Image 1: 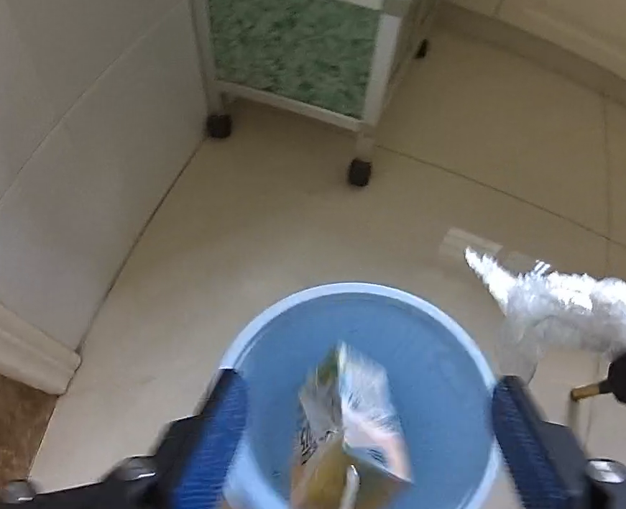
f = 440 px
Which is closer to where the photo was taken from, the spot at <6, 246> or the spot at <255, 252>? Of the spot at <255, 252> and the spot at <6, 246>, the one nearer the lens is the spot at <6, 246>.
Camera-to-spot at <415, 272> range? The spot at <415, 272> appears at a camera distance of 750 mm.
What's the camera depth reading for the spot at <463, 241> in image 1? Looking through the camera, the spot at <463, 241> in image 1 is about 779 mm away.
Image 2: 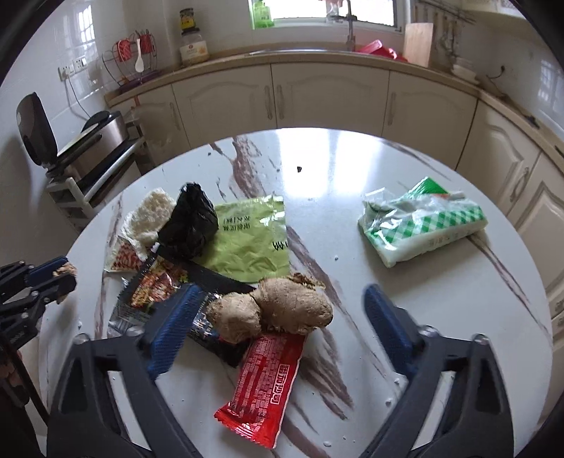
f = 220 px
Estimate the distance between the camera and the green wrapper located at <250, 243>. In camera coordinates, the green wrapper located at <250, 243> has a depth of 151 mm.
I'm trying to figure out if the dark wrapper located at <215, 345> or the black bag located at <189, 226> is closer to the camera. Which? The nearer to the camera, of the dark wrapper located at <215, 345> and the black bag located at <189, 226>, is the dark wrapper.
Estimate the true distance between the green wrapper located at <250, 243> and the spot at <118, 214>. In the real scene, the green wrapper located at <250, 243> and the spot at <118, 214> are separated by 175 mm, point to point.
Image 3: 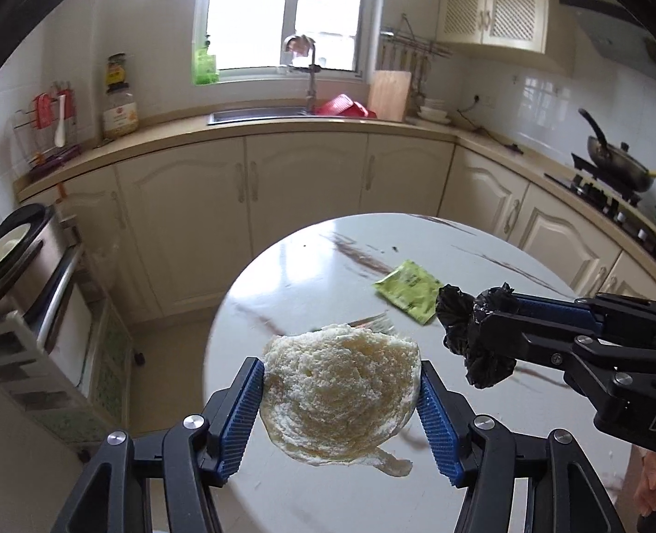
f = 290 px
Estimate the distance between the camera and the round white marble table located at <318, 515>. From the lens, the round white marble table located at <318, 515> is about 121 mm away.
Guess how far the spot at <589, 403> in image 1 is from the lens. The spot at <589, 403> in image 1 sits 645 mm from the camera.
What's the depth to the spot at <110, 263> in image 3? The estimated depth of the spot at <110, 263> in image 3 from the camera is 732 mm.
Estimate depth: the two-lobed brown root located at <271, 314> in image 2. Looking through the camera, the two-lobed brown root located at <271, 314> in image 2 is about 103 mm away.
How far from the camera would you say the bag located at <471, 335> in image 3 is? The bag located at <471, 335> in image 3 has a depth from the camera of 119 mm.
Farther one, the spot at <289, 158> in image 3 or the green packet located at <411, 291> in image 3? Of the spot at <289, 158> in image 3 and the green packet located at <411, 291> in image 3, the camera is farther from the spot at <289, 158> in image 3.
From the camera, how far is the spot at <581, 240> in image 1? The spot at <581, 240> in image 1 appears at a camera distance of 793 mm.
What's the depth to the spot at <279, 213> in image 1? The distance from the camera to the spot at <279, 213> in image 1 comes out to 794 mm.
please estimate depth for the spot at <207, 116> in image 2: The spot at <207, 116> in image 2 lies at roughly 752 mm from the camera.
